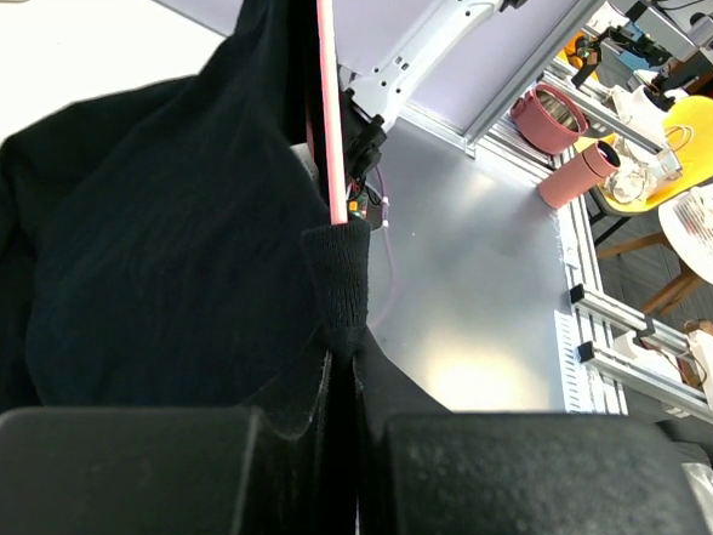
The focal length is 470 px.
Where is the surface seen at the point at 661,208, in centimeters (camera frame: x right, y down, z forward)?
(135.0, -26.3, 209.1)

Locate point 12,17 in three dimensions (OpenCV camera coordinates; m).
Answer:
(-0.434, -0.315, 0.582)

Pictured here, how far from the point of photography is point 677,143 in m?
1.97

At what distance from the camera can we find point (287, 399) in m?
0.08

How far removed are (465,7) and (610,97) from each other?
3.395ft

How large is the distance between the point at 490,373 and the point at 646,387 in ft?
1.05

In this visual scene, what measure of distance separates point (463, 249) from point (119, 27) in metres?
0.60

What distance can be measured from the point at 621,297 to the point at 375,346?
268.0 cm

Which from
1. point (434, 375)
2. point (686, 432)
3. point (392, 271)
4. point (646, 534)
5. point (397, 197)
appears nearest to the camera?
point (646, 534)

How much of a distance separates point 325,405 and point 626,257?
2995mm

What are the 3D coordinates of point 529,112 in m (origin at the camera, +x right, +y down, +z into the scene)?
(0.363, -0.327, 0.992)

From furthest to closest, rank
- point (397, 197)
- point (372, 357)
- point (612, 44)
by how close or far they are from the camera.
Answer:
point (612, 44)
point (397, 197)
point (372, 357)

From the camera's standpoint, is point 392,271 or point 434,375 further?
point 392,271

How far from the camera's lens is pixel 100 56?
61.4 centimetres

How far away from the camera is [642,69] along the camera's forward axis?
1.32 metres

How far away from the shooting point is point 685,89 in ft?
4.28

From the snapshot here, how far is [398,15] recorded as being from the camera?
2.546ft

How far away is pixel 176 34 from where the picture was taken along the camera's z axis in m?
0.70

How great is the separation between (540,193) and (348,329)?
91.0cm

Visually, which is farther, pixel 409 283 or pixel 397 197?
pixel 397 197

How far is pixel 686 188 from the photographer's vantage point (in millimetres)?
1980

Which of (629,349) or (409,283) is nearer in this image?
(409,283)

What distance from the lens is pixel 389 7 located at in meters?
0.77
